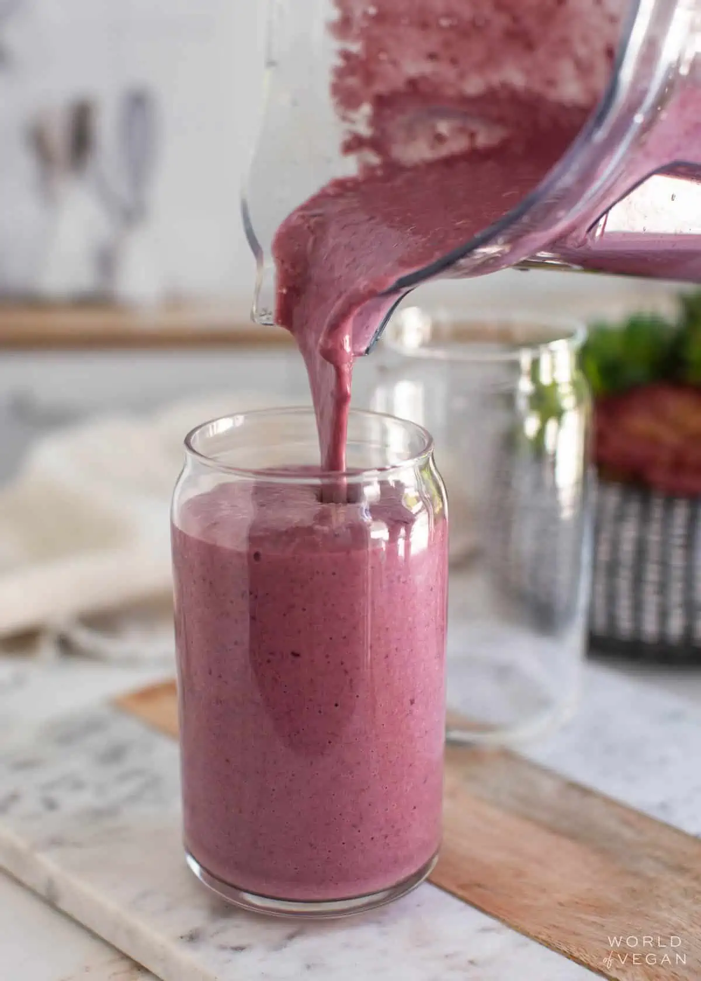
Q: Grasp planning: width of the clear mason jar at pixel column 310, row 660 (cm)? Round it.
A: about 7 cm
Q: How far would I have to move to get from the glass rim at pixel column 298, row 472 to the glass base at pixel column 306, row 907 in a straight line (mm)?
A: about 116 mm
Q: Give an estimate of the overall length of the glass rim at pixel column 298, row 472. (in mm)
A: about 63 mm
